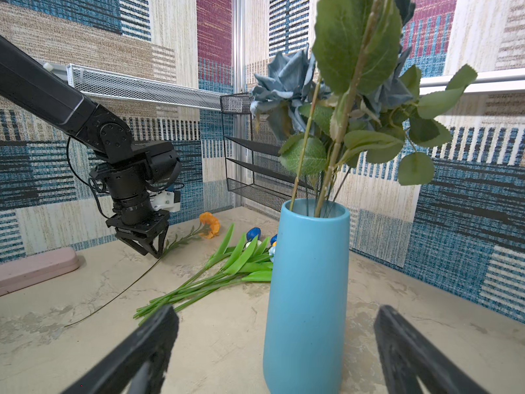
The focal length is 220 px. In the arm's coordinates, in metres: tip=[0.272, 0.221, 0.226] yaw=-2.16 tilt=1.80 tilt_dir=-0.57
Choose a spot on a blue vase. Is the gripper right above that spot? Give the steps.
Blue vase: at (303, 360)
Going straight down, the gripper lands: below the picture
Gap right in the picture ≈ 0.036 m
Gap up in the picture ≈ 0.106 m
Picture right, in the arm's axes = (cos(yaw), sin(yaw)) = (cos(-2.16), sin(-2.16)) = (-0.556, -0.831)
Picture up, in the arm's axes = (-sin(yaw), cos(yaw)) = (0.831, -0.556)
Move = gap right × picture right + gap up × picture up = 0.036 × (-0.556, -0.831) + 0.106 × (0.831, -0.556) = (0.068, -0.089) m
Target = tip + move = (0.272, 0.221) + (0.068, -0.089) = (0.340, 0.132) m
Length of the move = √(0.068² + (-0.089)²) = 0.112 m
Lined up (within 0.02 m)? 0.112 ≥ 0.02, so no
